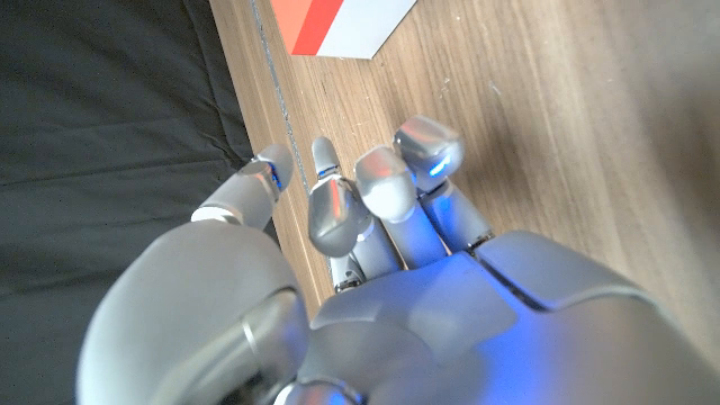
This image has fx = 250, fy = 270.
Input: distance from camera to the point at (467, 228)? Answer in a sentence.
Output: The camera is separated from the point at (467, 228) by 0.089 m.
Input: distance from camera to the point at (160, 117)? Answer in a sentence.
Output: In camera coordinates, the point at (160, 117) has a depth of 0.561 m.
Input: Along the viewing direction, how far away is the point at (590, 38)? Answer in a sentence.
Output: In this image, the depth of the point at (590, 38) is roughly 0.117 m.
